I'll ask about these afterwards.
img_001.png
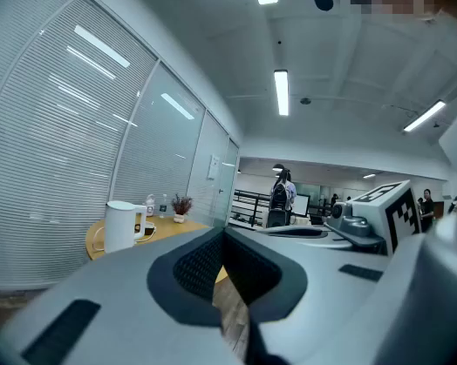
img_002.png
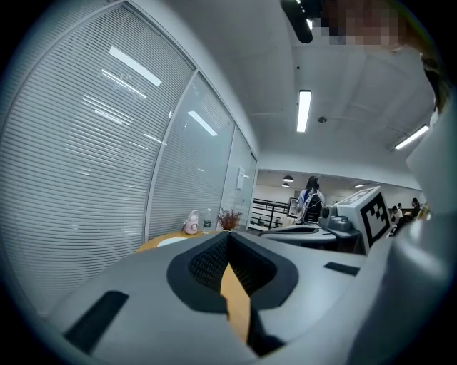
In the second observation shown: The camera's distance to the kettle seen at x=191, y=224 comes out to 0.8 metres.
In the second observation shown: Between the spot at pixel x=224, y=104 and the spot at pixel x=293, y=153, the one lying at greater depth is the spot at pixel x=293, y=153.
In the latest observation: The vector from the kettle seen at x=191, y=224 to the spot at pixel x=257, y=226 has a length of 3.1 metres.
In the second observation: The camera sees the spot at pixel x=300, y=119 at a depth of 1.8 metres.
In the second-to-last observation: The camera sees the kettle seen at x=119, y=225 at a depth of 0.5 metres.
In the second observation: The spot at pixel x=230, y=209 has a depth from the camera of 1.9 metres.
